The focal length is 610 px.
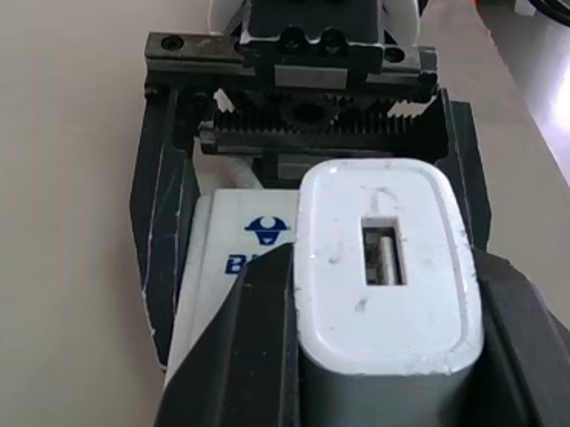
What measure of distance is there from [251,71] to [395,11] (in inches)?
1.87

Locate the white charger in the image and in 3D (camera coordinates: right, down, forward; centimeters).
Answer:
(386, 340), at (1.2, 1.5, 7.1)

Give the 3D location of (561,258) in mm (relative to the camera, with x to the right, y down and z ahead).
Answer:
(88, 14, 189)

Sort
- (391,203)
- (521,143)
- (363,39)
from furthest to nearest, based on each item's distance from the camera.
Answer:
(521,143) > (363,39) > (391,203)

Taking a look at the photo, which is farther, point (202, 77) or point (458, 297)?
point (202, 77)

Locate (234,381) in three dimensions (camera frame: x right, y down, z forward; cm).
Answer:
(-0.5, 1.8, 6.5)

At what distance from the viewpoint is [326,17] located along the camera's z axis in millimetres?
158

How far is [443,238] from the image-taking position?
82mm

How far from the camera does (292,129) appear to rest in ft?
0.60

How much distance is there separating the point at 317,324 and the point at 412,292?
0.01 meters

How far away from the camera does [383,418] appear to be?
0.243ft

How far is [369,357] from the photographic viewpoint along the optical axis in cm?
7.0

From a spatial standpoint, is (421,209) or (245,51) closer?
(421,209)

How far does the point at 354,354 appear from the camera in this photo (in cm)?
7.0

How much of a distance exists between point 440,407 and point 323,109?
11.8 centimetres

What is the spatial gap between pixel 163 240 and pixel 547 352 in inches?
3.98

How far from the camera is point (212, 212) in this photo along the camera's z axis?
5.99 inches

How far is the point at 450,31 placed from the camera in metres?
0.29
